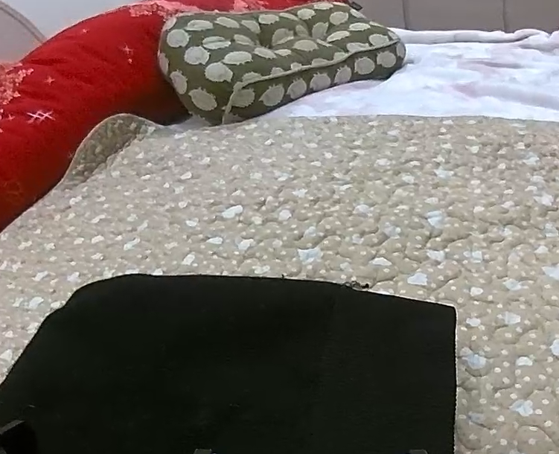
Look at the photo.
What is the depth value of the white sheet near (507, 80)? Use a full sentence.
The z-distance from the camera to the white sheet near (507, 80) is 69.6 centimeters.
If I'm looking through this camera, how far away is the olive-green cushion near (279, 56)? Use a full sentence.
From the viewpoint of this photo, the olive-green cushion near (279, 56) is 68.7 centimeters away.
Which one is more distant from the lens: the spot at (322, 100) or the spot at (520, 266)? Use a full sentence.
Between the spot at (322, 100) and the spot at (520, 266), the one lying at greater depth is the spot at (322, 100).
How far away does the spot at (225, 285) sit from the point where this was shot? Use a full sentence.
The spot at (225, 285) is at a depth of 21.5 centimeters.
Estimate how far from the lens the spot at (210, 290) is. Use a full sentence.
In this image, the depth of the spot at (210, 290) is roughly 21.3 centimeters.
